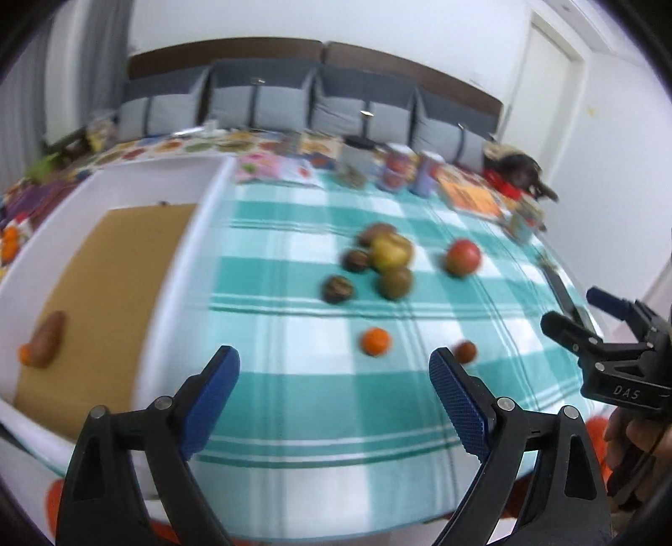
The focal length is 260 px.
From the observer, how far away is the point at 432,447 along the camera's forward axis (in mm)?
214

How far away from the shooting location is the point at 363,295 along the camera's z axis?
0.35m

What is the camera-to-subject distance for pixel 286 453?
0.20 meters

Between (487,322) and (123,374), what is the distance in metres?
0.50

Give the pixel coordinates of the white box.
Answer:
(172, 271)

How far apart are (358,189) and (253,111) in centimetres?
92.2

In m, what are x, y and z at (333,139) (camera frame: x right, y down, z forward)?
(0.005, -0.720, 1.212)

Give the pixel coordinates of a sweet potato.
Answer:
(48, 338)

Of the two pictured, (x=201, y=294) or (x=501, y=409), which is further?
(x=201, y=294)

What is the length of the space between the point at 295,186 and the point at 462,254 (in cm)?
38.5

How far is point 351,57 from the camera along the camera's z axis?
1078mm

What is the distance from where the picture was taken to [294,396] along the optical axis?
0.785ft

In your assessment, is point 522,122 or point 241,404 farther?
point 522,122

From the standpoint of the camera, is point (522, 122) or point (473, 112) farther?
point (522, 122)

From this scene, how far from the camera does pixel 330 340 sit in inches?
11.63

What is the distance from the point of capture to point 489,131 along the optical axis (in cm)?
130.8

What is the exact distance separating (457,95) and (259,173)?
153.9cm

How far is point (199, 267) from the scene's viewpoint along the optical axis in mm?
229

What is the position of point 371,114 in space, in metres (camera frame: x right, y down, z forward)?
(0.206, -0.856, 1.160)
